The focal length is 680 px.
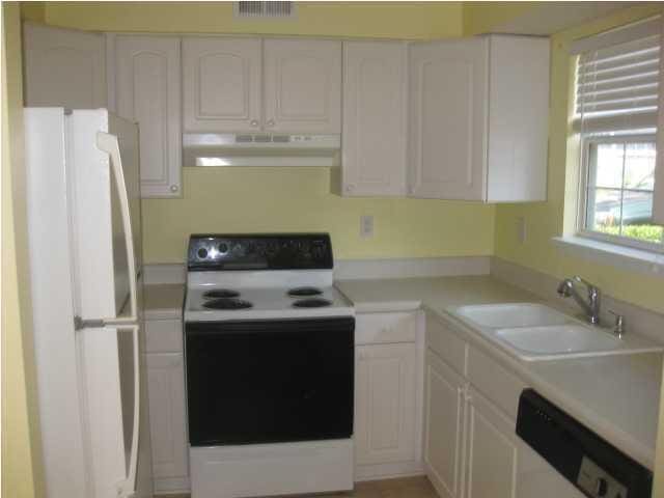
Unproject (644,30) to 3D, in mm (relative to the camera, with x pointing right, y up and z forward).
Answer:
(1123, 784, 2432)

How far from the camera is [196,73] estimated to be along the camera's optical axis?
124 inches

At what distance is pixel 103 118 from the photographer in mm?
1820

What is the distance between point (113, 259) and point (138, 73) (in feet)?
4.98

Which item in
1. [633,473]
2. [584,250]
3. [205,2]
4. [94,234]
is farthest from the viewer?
[205,2]

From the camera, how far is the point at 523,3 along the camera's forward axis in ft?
8.70

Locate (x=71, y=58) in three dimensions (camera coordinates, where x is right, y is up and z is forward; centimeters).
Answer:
(-117, 85, 304)

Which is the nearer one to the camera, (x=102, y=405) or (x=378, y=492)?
(x=102, y=405)

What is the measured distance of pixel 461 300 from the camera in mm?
3119

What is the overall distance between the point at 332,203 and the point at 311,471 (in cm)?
138

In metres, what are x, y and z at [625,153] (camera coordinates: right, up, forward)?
(1.17, 0.38, 2.71)

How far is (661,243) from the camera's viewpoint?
2.49 meters

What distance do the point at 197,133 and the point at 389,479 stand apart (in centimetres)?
190

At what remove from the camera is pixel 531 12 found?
264 cm

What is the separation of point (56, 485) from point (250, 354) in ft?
3.70

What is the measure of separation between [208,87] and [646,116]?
1882 mm

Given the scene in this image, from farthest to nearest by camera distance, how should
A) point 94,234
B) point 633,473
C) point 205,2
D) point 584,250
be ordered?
point 205,2 > point 584,250 > point 94,234 > point 633,473

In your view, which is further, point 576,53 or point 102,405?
point 576,53

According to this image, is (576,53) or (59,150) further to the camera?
(576,53)

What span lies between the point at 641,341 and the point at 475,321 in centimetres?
65

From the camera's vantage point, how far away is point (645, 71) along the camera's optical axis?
2471 millimetres

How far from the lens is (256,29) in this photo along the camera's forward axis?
3359 millimetres

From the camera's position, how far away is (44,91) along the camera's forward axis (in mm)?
2998
